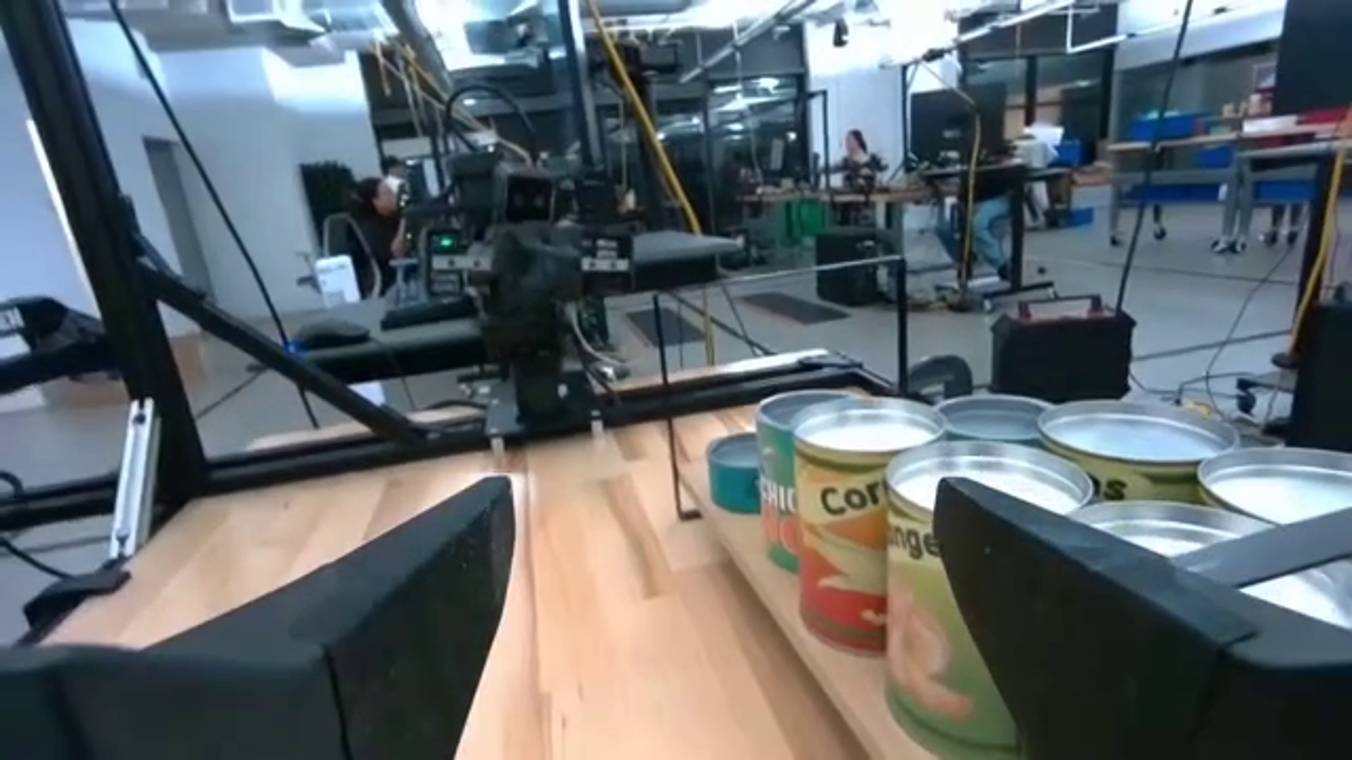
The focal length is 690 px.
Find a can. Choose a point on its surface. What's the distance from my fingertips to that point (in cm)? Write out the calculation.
Where the fingertips would meet: at (737, 500), depth ≈ 10.9 cm
Can: at (856, 433), depth ≈ 31.5 cm
Forward = object depth - fingertip depth = 31.5 - 10.9 = 20.6 cm
Right of the fingertips ≈ 7.5 cm
Down from the fingertips ≈ 0.4 cm
Distance = √(forward² + right² + down²) = √(20.6² + 7.5² + 0.4²) = 21.9 cm
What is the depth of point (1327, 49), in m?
2.358
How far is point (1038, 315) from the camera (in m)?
2.805
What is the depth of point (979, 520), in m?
0.094
